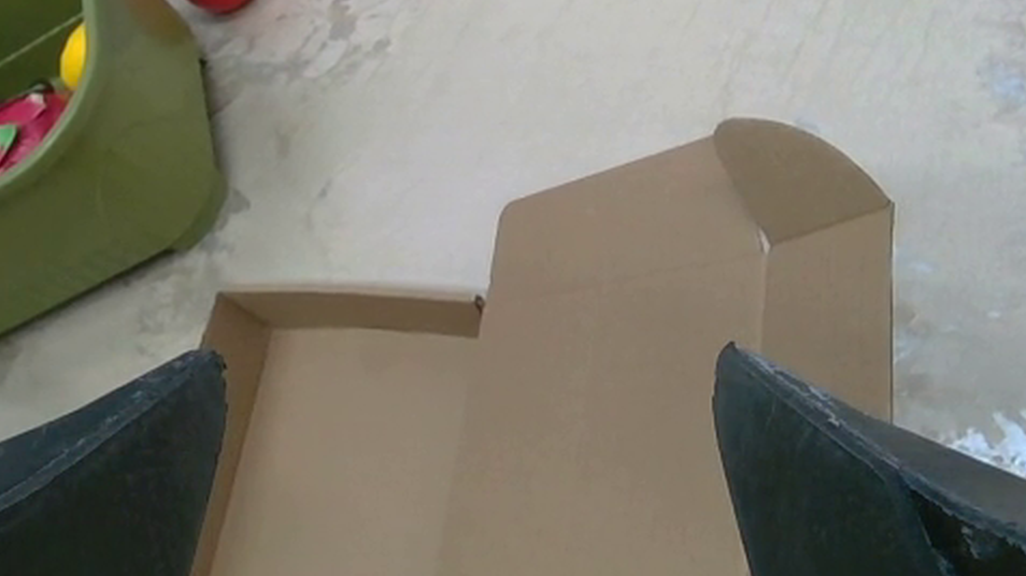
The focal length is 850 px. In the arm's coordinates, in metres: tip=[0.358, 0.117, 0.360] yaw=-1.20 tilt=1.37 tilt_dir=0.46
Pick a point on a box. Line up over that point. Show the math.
Box: pixel (558, 572)
Where the gripper would land: (677, 544)
Gap right in the image ≈ -0.057 m
Gap up in the image ≈ -0.004 m
Image right, in the arm's axes = (cos(yaw), sin(yaw)) = (cos(-1.20), sin(-1.20)) = (0.362, -0.932)
Image up, in the arm's axes = (-sin(yaw), cos(yaw)) = (0.932, 0.362)
Move = gap right × image right + gap up × image up = -0.057 × (0.362, -0.932) + (-0.004) × (0.932, 0.362) = (-0.024, 0.052) m
Goal = tip + move = (0.358, 0.117) + (-0.024, 0.052) = (0.334, 0.169) m
Length of the move = √((-0.024)² + 0.052²) = 0.057 m
Lined up to begin with (within 0.02 m)? 0.057 ≥ 0.02, so no
